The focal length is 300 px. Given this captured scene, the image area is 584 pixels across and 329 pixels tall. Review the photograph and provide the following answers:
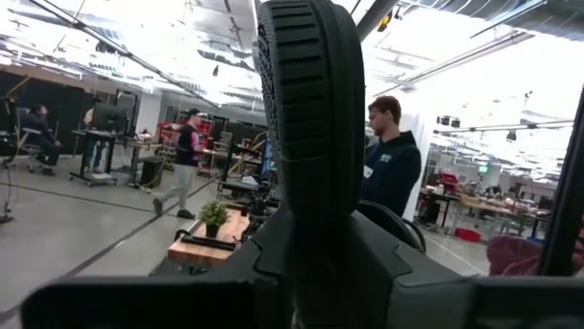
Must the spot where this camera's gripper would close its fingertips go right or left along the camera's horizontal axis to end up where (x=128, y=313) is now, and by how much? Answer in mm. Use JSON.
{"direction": "left", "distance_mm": 29}

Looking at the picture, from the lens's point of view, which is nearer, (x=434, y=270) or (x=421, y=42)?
(x=434, y=270)

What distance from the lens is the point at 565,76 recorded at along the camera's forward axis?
13.098 ft

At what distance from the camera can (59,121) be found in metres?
4.938

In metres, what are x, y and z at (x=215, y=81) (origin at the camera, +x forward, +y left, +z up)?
(5.657, 1.501, 1.634)

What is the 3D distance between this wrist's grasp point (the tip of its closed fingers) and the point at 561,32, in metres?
3.636

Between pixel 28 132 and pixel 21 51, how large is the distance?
51.21 inches

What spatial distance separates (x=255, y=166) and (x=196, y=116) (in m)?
2.738

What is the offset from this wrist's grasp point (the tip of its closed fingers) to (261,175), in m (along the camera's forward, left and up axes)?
(3.176, 0.372, -0.078)

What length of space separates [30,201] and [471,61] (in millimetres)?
6434

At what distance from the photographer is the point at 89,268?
2.750m

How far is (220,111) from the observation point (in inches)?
227.27

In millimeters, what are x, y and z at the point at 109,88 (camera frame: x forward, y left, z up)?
(5372, 3377, 1446)

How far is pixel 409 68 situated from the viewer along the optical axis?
15.674 ft

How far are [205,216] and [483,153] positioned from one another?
512.2cm

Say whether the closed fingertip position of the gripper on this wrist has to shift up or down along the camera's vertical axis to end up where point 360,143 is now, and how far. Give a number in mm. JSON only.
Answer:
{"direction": "up", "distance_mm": 26}

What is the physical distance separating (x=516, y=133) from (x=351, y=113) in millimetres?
6116

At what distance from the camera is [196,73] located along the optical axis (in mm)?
5635

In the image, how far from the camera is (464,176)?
17.259ft

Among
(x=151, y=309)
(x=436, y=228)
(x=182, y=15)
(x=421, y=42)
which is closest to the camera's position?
(x=151, y=309)

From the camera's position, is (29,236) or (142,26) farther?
(142,26)

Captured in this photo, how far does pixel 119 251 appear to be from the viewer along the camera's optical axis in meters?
3.189

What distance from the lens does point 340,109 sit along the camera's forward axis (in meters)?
0.079

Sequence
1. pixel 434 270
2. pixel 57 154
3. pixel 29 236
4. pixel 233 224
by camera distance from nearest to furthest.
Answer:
pixel 434 270 → pixel 233 224 → pixel 29 236 → pixel 57 154

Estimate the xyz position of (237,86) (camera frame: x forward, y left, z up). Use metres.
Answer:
(5.683, 1.085, 1.552)

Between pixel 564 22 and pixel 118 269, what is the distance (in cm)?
459.1
